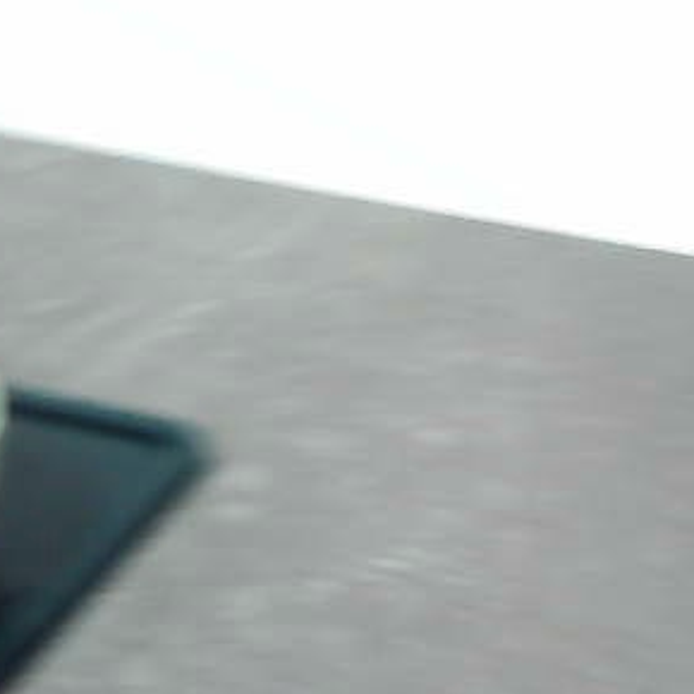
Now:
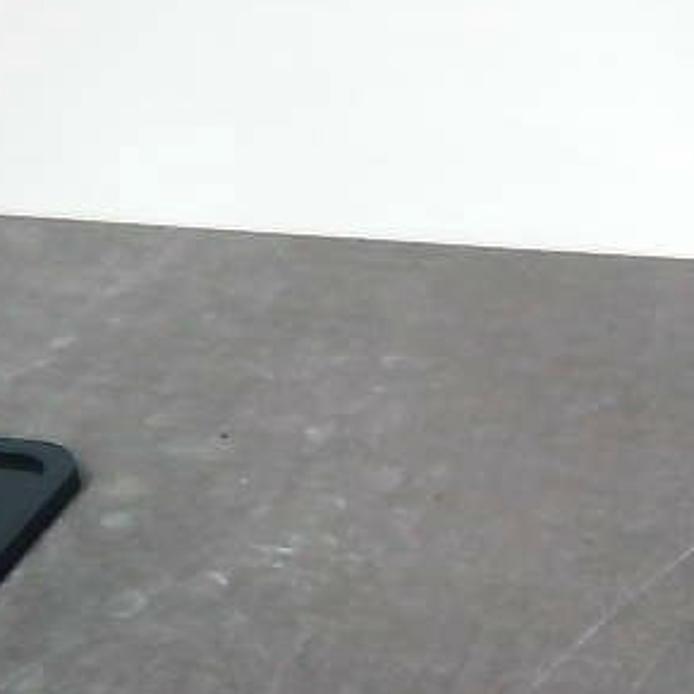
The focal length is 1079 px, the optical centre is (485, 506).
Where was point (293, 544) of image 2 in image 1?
[401, 558]
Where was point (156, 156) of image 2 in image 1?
[306, 117]
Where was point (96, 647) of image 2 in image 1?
[204, 647]
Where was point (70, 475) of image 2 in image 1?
[194, 458]
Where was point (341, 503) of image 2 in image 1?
[450, 519]
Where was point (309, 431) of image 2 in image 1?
[429, 435]
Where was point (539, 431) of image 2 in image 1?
[656, 462]
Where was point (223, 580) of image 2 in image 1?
[332, 589]
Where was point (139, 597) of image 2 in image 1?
[251, 598]
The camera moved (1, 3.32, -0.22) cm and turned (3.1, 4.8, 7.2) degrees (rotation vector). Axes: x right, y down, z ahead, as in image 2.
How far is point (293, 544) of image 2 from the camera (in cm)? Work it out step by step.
In image 1: (401, 558)
Lens distortion: small
Without the rotation = (401, 558) rotated by (-3.1, -4.8, -7.2) degrees = (320, 633)
Shift in y = 633 - 544 = 89 px
Pixels from centre = 633 - 506 = 127 px
Depth = (focal length * move down - pixels from centre * move ahead) / shift = (1079 * 3.32 - 127 * (-0.22)) / 89 = (3582.28 - (-27.94)) / 89 = 3610.22 / 89 = 40.6 cm
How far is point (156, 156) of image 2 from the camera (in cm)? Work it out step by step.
In image 1: (306, 117)
Lens distortion: small
Without the rotation = (306, 117) rotated by (-3.1, -4.8, -7.2) degrees = (172, 206)
Shift in y = 206 - 156 = 50 px
Pixels from centre = 206 - 506 = -300 px
Depth = (focal length * move down - pixels from centre * move ahead) / shift = (1079 * 3.32 - (-300) * (-0.22)) / 50 = (3582.28 - 66) / 50 = 3516.28 / 50 = 70.3 cm
